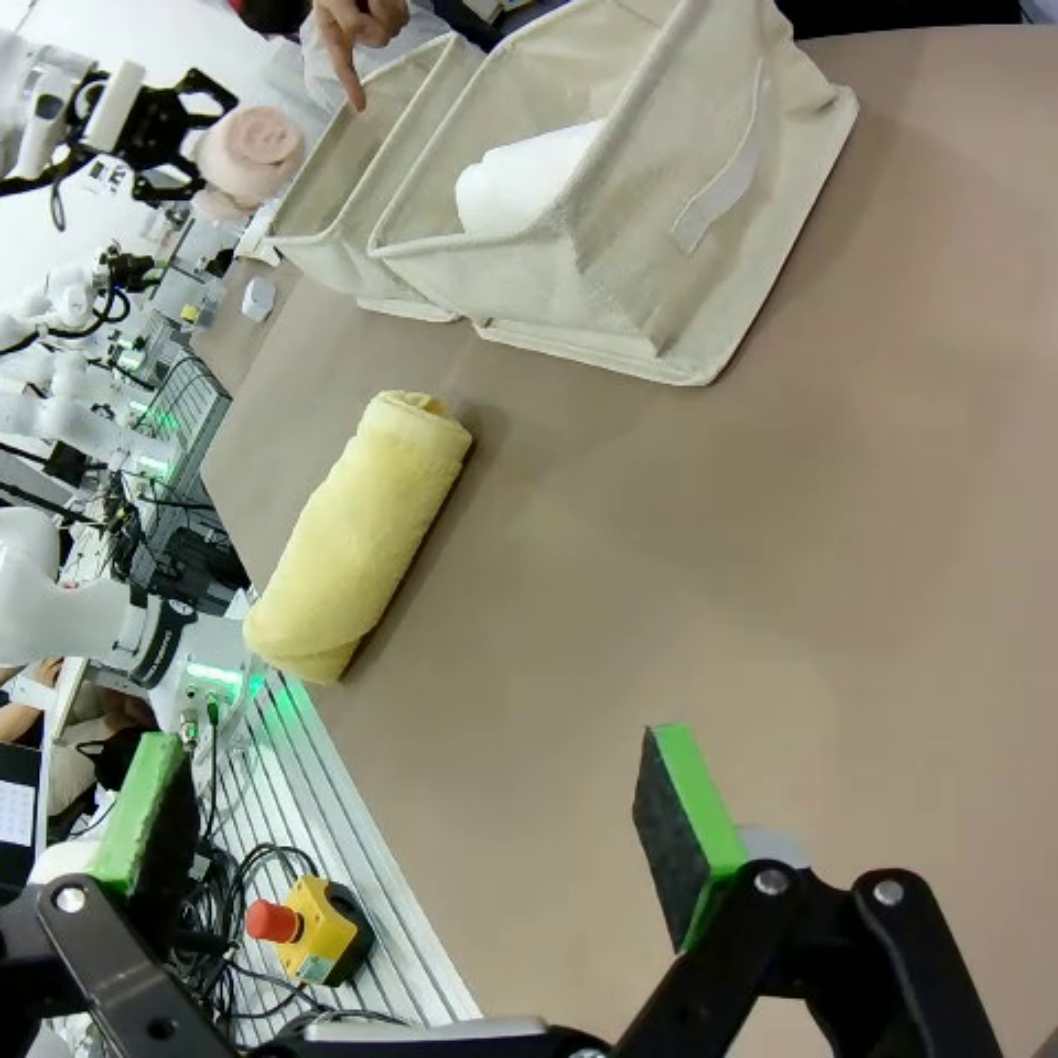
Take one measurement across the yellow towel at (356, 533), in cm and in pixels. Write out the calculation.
Physical size ≈ 8.5 cm
Opposite edges: (305, 505), (409, 562)
Apparent size = sqrt((409 - 305)^2 + (562 - 505)^2) = 119 px
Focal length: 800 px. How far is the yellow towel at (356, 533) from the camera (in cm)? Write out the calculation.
Depth = focal length * physical size / apparent size = 800 * 8.5 / 119 = 57.1 cm
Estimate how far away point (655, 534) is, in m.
0.397
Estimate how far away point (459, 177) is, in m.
0.572
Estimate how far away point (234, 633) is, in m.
1.087
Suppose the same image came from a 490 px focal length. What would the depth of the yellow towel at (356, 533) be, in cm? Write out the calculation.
Depth = focal length * physical size / apparent size = 490 * 8.5 / 119 = 35.0 cm
